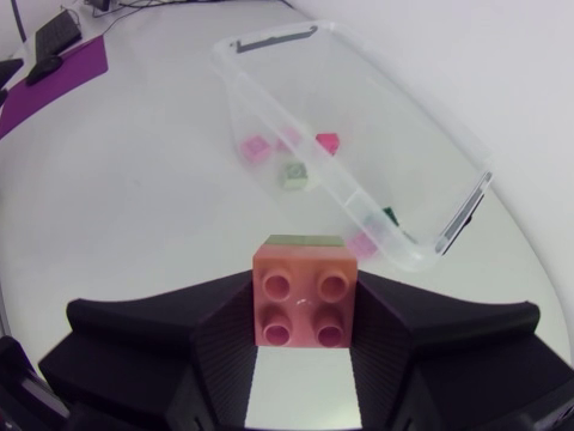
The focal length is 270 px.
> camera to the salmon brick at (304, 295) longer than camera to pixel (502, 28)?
no
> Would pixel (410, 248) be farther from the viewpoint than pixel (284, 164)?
no
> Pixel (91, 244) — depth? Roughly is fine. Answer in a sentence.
From the lens, pixel (91, 244) is about 30 cm away.
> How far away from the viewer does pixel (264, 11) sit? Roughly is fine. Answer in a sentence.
The photo places pixel (264, 11) at a depth of 63 cm.
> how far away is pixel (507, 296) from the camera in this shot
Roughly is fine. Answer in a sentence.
The photo places pixel (507, 296) at a depth of 34 cm.
